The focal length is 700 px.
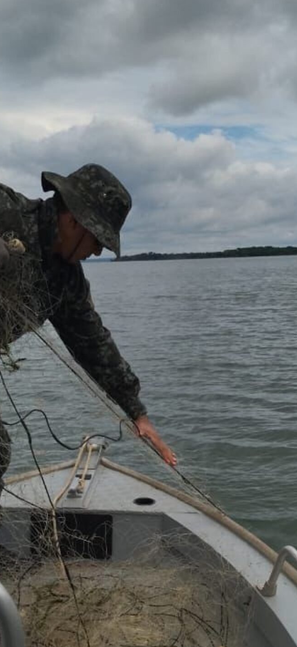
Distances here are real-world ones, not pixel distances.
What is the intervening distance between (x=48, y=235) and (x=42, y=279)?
19cm

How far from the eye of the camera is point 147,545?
3.72 metres

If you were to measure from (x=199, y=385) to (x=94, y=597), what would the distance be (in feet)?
34.8

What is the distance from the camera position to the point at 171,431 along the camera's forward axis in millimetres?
10011

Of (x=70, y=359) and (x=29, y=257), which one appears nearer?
(x=29, y=257)

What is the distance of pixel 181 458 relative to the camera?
8.52 m

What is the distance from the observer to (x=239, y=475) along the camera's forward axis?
7.86m

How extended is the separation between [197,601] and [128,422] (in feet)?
2.97

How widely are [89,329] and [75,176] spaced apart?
770 mm

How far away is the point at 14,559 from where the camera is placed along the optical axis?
10.4 ft

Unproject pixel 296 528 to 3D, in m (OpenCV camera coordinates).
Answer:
(1.35, 1.86, 6.21)

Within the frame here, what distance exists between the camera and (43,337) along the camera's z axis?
293 cm

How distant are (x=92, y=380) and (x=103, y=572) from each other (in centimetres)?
95

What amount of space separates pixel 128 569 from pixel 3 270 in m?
1.68

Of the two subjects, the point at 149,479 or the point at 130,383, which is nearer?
the point at 130,383

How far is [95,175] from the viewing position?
273 cm

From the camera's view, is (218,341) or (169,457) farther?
(218,341)

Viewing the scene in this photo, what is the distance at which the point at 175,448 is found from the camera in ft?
29.7

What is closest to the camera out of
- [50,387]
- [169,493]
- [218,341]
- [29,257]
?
[29,257]

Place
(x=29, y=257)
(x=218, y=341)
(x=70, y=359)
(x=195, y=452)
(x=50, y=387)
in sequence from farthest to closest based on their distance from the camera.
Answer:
(x=218, y=341) > (x=50, y=387) > (x=195, y=452) > (x=70, y=359) > (x=29, y=257)

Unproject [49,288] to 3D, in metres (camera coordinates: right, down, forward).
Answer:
(-0.41, -0.14, 2.96)

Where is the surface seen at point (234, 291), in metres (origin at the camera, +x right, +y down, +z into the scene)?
(5.02, -1.82, 40.83)

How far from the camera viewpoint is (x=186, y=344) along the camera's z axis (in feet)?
63.7
